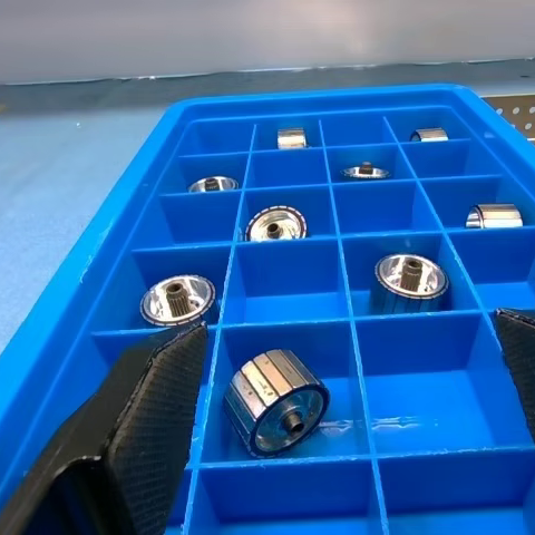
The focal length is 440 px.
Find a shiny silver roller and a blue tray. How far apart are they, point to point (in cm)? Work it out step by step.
Shiny silver roller: at (275, 396), depth ≈ 14.7 cm
Blue tray: at (371, 476), depth ≈ 12.5 cm
Difference in the image plane ≈ 3.3 cm
Depth difference = 14.7 − 12.5 = 2.2 cm
Distance = √(difference in the image plane² + depth difference²) = √(3.3² + 2.2²) = 4.0 cm
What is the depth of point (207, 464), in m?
0.13
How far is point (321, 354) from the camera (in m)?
0.18
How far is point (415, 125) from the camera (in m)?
0.34
